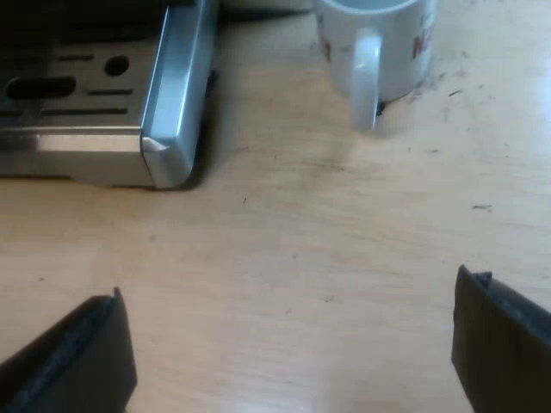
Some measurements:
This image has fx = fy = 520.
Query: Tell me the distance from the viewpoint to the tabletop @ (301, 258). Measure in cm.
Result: 36.0 cm
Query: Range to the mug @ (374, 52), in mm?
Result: 321 mm
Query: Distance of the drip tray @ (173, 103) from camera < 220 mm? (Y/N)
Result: N
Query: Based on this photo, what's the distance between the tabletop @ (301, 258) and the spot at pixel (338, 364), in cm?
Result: 7.4 cm
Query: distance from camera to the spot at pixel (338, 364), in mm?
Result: 328 mm
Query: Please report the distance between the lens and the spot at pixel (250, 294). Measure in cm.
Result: 35.5 cm
